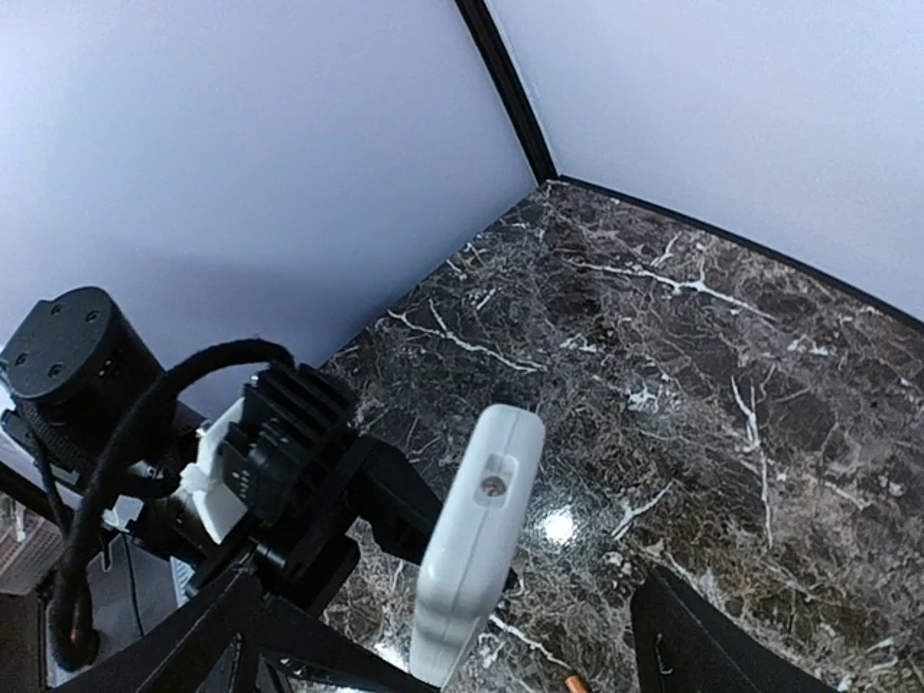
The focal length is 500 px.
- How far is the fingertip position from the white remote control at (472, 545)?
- Approx. 1.3 cm.
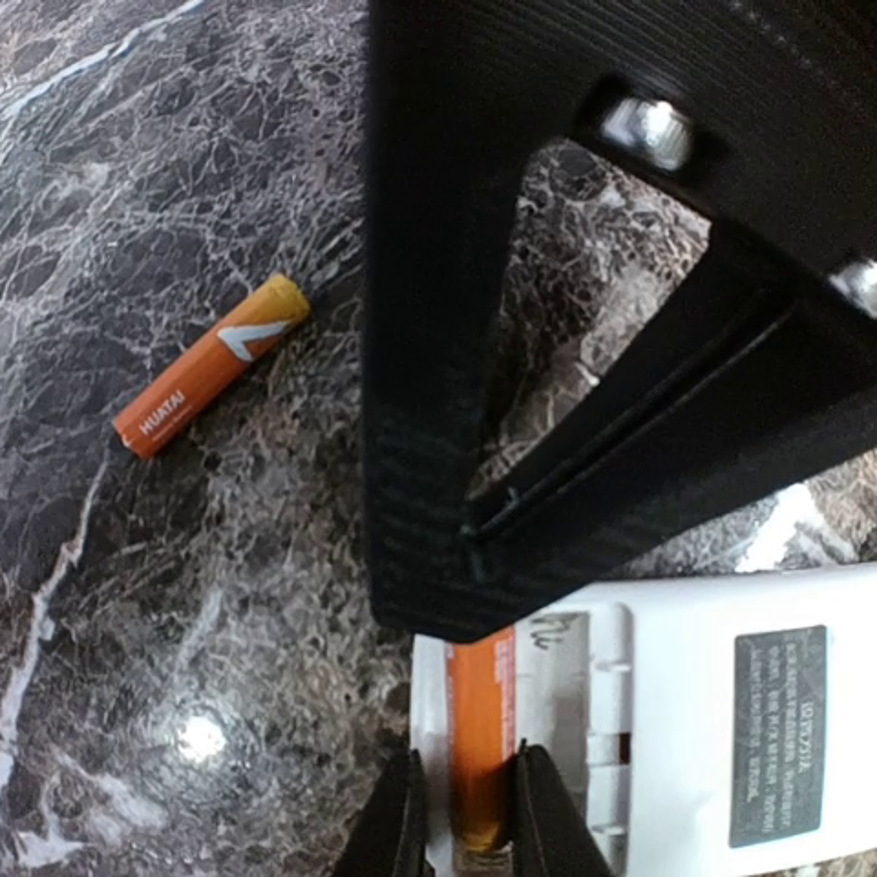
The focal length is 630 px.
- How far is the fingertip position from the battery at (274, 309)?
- Approx. 8.8 cm.
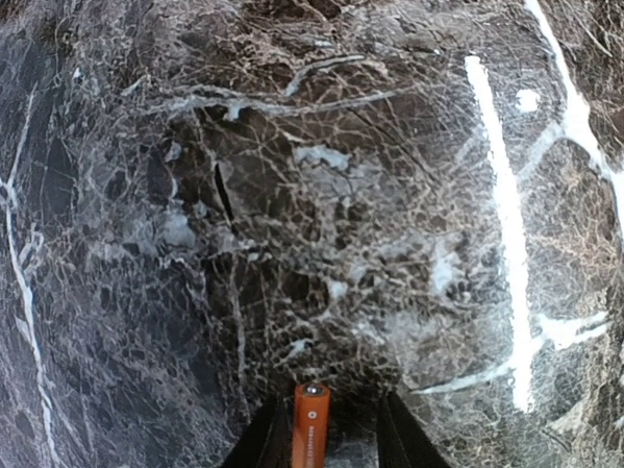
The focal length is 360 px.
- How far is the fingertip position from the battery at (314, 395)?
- Approx. 0.7 cm.
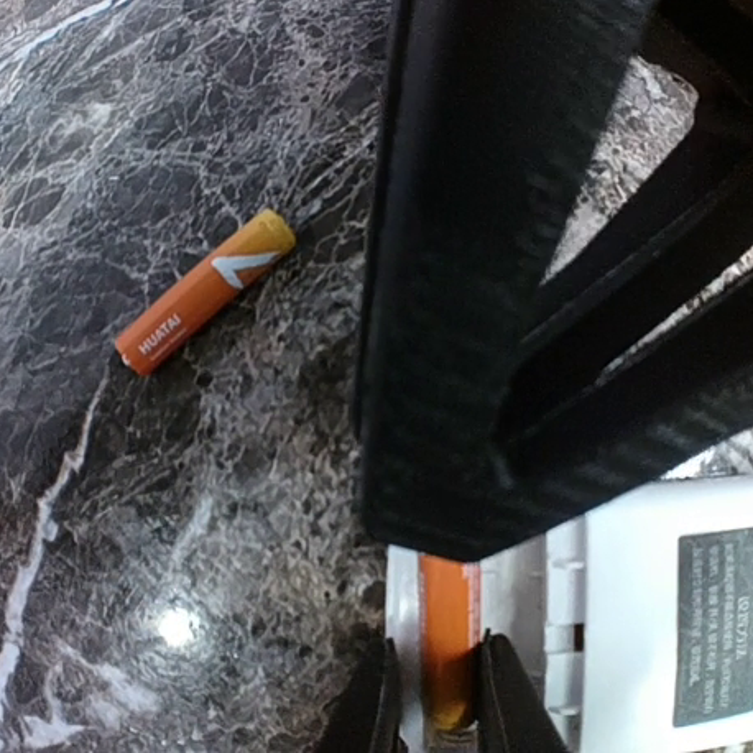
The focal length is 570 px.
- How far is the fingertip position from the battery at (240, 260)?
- Approx. 8.5 cm.
